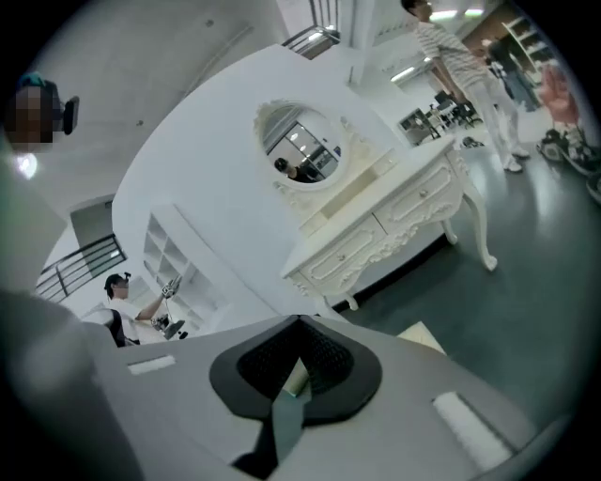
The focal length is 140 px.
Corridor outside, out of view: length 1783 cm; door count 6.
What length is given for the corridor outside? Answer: 1783 cm
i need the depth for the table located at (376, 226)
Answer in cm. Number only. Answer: 52.2
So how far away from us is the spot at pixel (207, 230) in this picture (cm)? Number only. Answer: 114.3
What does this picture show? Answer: A fisheye view past a dark gripper shows an ornate dressing table with an oval mirror against a white curved wall, with several people around the room.
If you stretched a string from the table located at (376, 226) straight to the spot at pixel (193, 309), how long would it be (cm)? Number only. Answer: 190.2
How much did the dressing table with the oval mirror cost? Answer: Can't tell from the photo.
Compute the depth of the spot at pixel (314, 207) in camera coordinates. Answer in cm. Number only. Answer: 89.9
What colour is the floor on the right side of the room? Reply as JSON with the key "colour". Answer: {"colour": "dark grey-green"}
